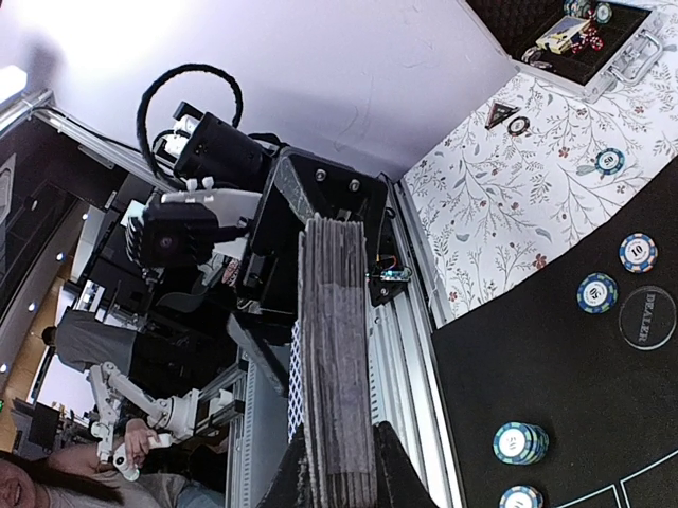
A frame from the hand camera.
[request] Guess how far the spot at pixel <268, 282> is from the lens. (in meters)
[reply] 0.245m
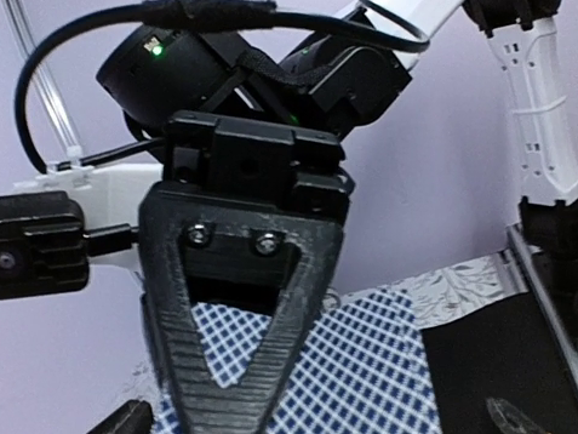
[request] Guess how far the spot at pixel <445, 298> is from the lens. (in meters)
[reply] 0.566m
